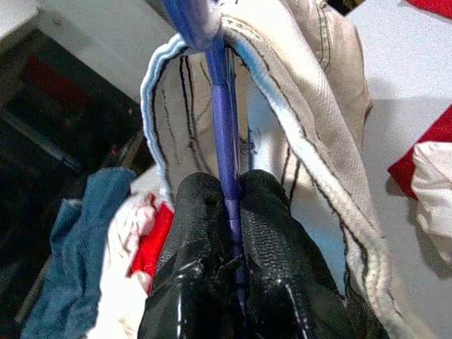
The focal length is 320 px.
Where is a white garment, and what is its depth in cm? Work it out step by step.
Pixel: (435, 159)
Opposite edges: (434, 142), (434, 244)
Size in the image = 244 - 142 = 102 px
Real size ≈ 8.4 cm
Depth = focal length * real size / size in the image = 320 * 8.4 / 102 = 26.4 cm
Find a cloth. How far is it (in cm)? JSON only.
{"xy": [64, 313], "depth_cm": 60.0}
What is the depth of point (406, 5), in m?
0.497
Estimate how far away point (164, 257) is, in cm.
6.5
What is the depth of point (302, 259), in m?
0.060
